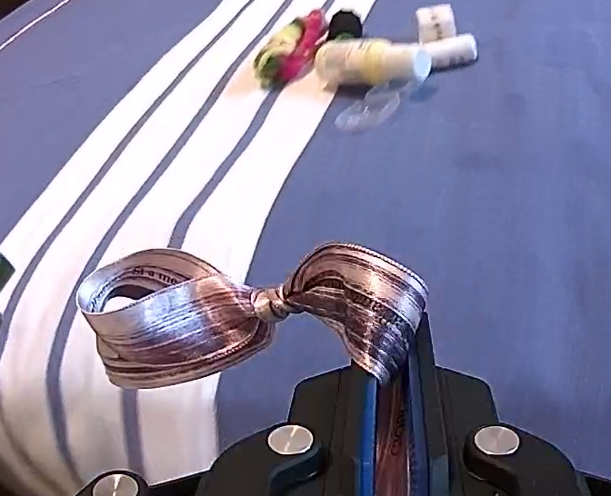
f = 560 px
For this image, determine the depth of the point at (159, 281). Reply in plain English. That's 0.134 m.
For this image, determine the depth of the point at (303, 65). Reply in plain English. That's 0.414 m.
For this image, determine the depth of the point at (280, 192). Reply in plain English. That's 0.305 m.
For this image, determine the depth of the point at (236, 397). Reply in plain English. That's 0.231 m.
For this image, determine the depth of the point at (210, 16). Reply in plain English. That's 0.583 m.
